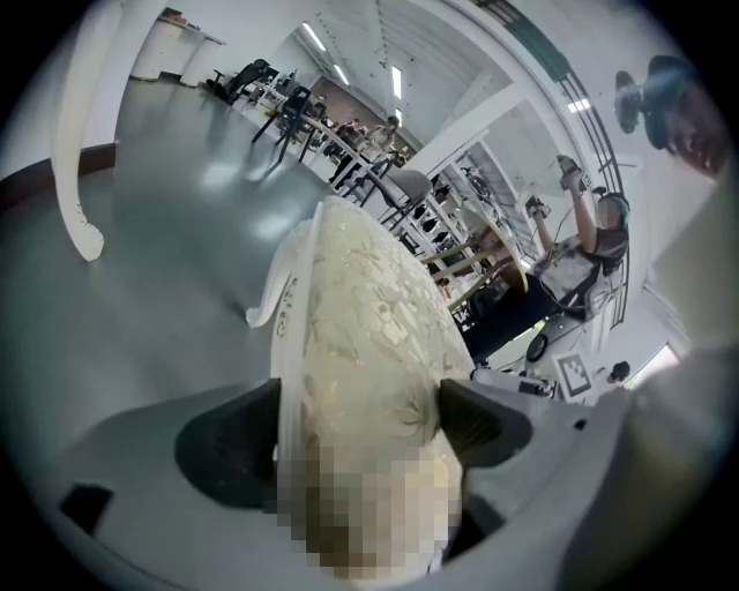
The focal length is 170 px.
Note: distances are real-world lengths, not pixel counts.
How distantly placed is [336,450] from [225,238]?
0.69 m

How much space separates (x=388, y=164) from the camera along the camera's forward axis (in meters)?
1.37

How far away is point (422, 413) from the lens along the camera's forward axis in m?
0.09

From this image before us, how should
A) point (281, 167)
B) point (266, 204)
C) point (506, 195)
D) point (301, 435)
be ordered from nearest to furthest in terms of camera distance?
point (301, 435) < point (266, 204) < point (281, 167) < point (506, 195)

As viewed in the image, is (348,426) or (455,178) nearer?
(348,426)

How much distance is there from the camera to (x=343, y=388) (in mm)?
76

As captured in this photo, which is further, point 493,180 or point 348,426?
point 493,180

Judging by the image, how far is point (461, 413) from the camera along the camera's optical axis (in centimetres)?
7.4

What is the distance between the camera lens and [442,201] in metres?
1.69

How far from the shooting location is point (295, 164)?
4.585 ft

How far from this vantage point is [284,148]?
1109 millimetres

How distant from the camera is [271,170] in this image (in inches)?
39.51

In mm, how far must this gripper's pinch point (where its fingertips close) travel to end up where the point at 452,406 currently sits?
48

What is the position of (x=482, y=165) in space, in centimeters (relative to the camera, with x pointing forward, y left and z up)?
(162.2, -138.7, 160.9)

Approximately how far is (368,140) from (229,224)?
257.4cm

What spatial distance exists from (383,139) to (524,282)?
9.532ft

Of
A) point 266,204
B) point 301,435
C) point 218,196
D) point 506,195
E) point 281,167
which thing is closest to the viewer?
point 301,435

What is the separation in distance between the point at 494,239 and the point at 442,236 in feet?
6.57

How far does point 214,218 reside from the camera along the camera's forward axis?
47.9cm

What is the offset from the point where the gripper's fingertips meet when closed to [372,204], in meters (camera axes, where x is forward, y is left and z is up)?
(1.614, -0.030, 1.025)

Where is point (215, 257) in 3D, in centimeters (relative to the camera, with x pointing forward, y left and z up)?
(42.7, 46.8, 11.8)

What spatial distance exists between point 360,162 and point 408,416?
2.69m

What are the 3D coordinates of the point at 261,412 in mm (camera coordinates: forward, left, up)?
(65, 50, -54)

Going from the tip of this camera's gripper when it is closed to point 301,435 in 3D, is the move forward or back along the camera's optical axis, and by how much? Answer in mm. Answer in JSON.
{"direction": "back", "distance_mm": 46}

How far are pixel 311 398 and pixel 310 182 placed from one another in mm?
1763

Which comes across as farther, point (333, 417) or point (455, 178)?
point (455, 178)

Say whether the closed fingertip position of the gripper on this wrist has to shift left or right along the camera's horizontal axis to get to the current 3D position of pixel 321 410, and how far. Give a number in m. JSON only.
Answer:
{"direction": "left", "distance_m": 0.029}
